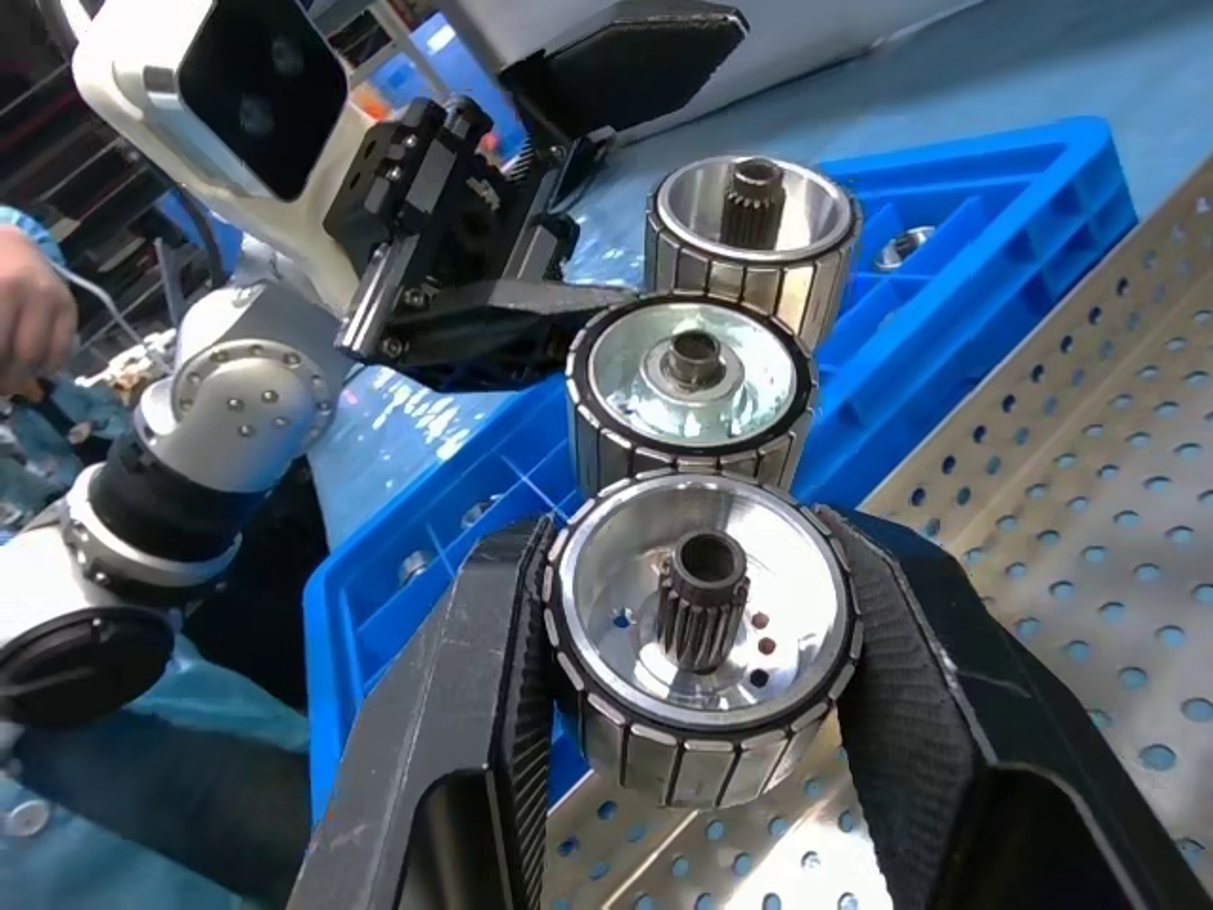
Is the metal roller @ (755,232) more than 8 centimetres in width? (Y/N)
N
